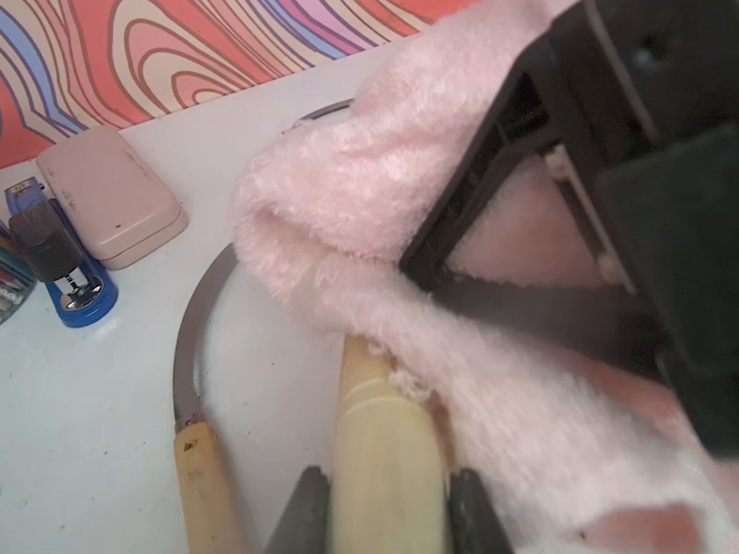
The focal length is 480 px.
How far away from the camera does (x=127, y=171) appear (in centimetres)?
38.2

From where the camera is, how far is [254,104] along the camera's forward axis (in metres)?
0.483

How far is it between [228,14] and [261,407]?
404 millimetres

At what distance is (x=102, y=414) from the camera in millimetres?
285

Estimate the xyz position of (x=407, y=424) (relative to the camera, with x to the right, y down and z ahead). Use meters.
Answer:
(0.008, 0.028, 0.102)

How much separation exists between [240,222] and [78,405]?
0.206 metres

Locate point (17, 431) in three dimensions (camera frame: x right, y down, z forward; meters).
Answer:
(-0.198, 0.080, 0.286)

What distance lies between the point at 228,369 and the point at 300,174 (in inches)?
7.35

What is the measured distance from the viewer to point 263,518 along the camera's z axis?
239 mm

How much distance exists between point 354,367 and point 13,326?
1.060ft

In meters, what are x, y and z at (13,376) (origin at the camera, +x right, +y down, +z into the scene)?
(-0.221, 0.056, 0.311)

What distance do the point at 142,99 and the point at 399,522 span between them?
542 mm

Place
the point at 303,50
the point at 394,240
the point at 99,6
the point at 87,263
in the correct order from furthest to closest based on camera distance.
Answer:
1. the point at 303,50
2. the point at 99,6
3. the point at 87,263
4. the point at 394,240

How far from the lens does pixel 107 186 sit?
37.1 cm

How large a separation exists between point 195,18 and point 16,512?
0.426 meters

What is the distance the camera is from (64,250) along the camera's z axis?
304mm

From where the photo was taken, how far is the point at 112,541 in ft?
0.797

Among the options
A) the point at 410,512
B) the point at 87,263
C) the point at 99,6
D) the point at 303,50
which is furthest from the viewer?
the point at 303,50

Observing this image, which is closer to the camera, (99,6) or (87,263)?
(87,263)

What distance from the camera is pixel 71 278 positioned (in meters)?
0.317

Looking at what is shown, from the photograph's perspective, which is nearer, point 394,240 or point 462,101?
point 462,101

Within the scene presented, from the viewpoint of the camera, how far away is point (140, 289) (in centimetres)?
34.3

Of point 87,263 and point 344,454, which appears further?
point 87,263
